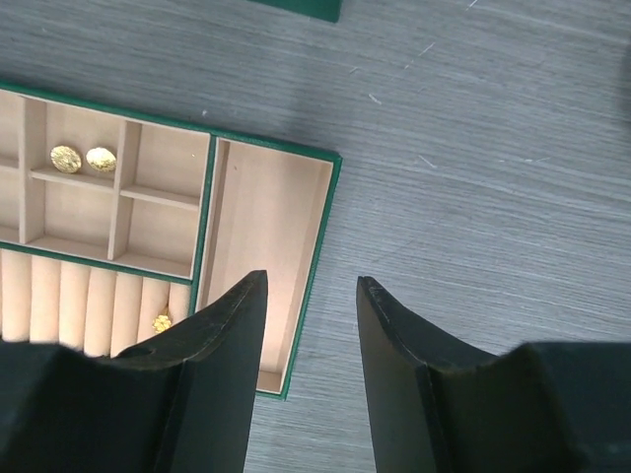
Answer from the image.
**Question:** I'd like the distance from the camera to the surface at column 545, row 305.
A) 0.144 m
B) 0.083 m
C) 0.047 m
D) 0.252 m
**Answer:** D

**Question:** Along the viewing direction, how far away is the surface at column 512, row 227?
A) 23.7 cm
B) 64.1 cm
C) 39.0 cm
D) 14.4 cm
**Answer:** A

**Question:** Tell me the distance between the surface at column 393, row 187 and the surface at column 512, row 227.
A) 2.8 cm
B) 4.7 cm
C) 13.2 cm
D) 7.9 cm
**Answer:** D

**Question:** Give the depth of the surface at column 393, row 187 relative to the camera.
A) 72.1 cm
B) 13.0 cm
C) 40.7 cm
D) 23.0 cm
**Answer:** D

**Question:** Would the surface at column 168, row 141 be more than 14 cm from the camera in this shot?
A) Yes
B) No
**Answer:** A

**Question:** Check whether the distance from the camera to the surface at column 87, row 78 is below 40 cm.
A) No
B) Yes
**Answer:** B

